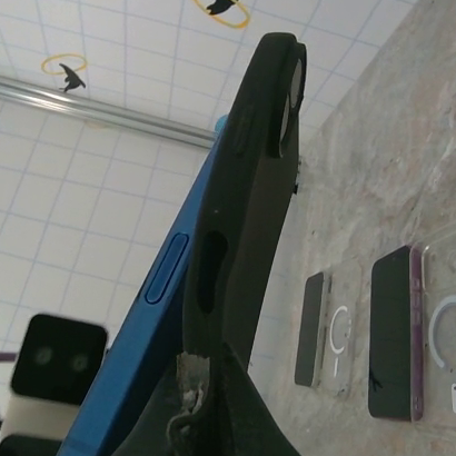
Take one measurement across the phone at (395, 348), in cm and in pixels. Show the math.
True size ≈ 14.5 cm
Endpoints: (394, 418), (398, 249)
Size in the image = √((398 - 394)² + (418 - 249)²) = 169 px
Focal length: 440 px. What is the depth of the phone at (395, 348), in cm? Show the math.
Depth = focal length × true size / size in the image = 440 × 14.5 / 169 = 37.8 cm
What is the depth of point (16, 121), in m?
0.87
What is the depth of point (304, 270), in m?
0.68
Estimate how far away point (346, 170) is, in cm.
61.4
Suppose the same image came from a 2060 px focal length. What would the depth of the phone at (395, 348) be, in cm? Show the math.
Depth = focal length × true size / size in the image = 2060 × 14.5 / 169 = 176.7 cm
